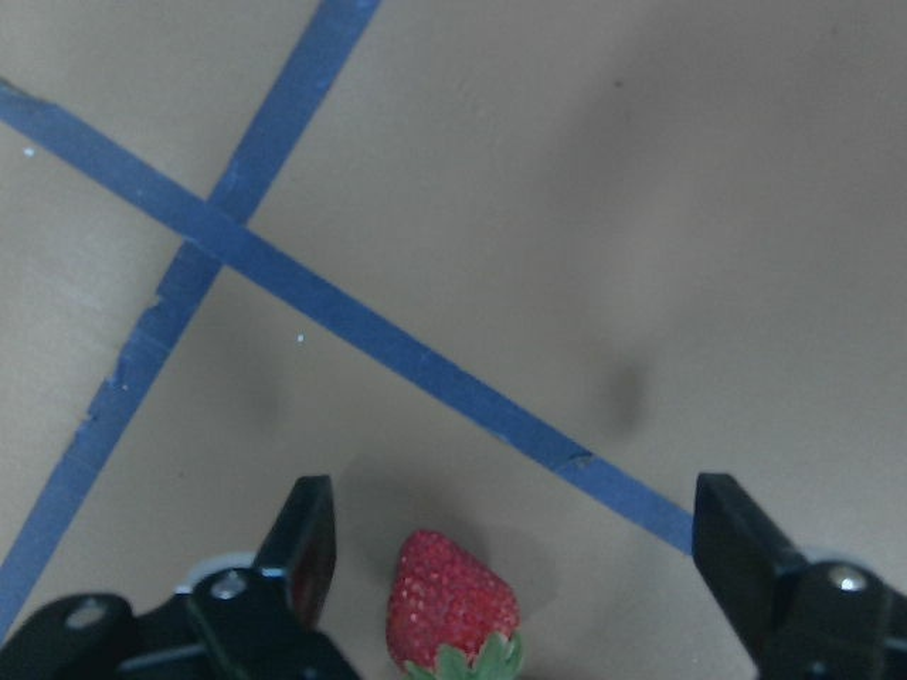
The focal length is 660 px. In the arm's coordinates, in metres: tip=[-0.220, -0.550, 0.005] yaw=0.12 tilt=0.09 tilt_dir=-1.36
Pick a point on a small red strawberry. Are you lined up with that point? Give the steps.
Small red strawberry: at (451, 609)
Spot straight below the gripper: (511, 484)
Error right in the image ≈ -0.016 m
Error up in the image ≈ -0.020 m
Image right, in the arm's axes = (cos(yaw), sin(yaw)) = (cos(0.12), sin(0.12)) = (0.993, 0.120)
Image up, in the arm's axes = (-sin(yaw), cos(yaw)) = (-0.120, 0.993)
Move = error right · image right + error up · image up = -0.016 · (0.993, 0.120) + (-0.020) · (-0.120, 0.993) = (-0.013, -0.022) m
Goal = tip + move = (-0.220, -0.550) + (-0.013, -0.022) = (-0.233, -0.572) m
Length of the move = √((-0.013)² + (-0.022)²) = 0.026 m
Lined up (within 0.02 m)? 0.026 ≥ 0.02, so no
